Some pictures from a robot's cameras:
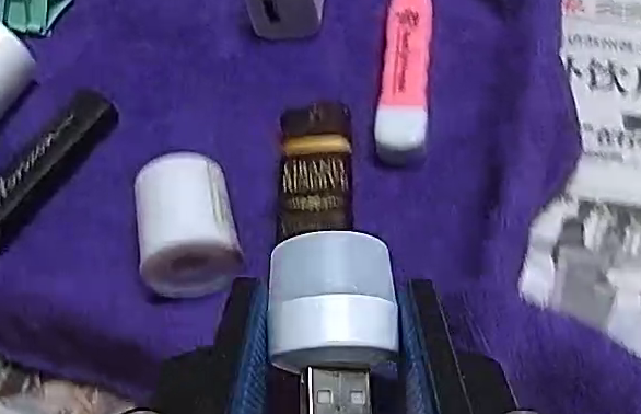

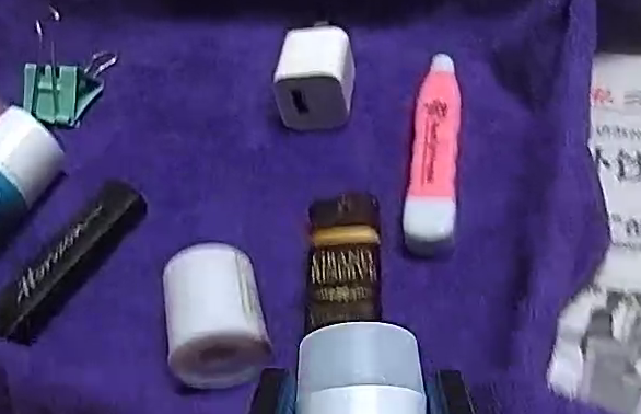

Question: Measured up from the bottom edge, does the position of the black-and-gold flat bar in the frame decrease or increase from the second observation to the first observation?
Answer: Increase

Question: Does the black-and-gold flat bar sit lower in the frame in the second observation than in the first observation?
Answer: Yes

